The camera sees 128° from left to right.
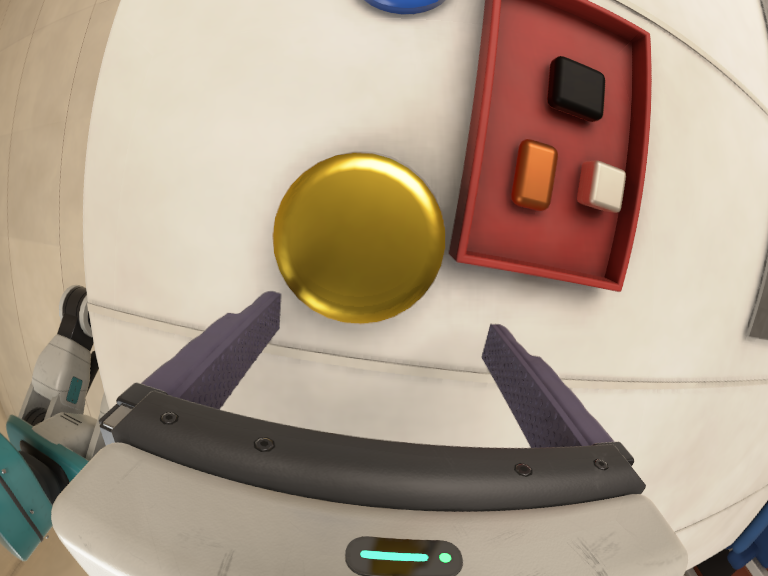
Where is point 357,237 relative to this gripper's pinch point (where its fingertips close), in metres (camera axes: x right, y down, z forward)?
(-0.014, -0.051, -0.026)

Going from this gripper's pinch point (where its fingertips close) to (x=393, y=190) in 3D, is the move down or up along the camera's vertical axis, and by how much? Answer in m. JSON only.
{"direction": "up", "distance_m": 0.075}

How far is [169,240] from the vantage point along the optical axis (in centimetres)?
23.3

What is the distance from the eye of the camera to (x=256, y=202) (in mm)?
227

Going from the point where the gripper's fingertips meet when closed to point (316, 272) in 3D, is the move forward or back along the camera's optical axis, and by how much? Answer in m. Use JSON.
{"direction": "back", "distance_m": 0.021}

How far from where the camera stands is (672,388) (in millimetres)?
271

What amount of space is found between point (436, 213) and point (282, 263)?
8.8cm

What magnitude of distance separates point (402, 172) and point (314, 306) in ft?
0.289

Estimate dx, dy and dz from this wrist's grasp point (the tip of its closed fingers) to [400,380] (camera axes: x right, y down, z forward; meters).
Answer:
(0.013, 0.049, 0.057)

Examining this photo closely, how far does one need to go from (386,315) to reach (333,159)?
0.091 meters

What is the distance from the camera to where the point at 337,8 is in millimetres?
187

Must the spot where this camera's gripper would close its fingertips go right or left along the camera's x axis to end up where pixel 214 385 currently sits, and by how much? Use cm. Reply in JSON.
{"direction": "left", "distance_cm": 6.4}

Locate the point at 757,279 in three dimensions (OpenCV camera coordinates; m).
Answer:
(0.458, -0.010, 0.240)

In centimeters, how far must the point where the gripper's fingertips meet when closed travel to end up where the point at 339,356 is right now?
6.5

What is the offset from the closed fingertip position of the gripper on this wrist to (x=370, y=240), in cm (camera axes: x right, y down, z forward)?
(-0.7, -4.9, -2.6)

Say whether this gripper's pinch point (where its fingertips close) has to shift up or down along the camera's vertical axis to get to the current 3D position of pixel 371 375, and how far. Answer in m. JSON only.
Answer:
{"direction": "down", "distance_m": 0.045}

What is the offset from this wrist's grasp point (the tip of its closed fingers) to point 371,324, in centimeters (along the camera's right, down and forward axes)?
(-0.9, 0.3, 4.4)

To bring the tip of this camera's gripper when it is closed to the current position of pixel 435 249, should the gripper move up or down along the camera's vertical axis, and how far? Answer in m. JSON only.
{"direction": "up", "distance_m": 0.044}

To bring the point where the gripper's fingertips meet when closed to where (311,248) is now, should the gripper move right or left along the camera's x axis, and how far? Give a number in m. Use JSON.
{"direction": "left", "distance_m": 0.040}

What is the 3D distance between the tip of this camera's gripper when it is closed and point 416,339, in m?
0.055
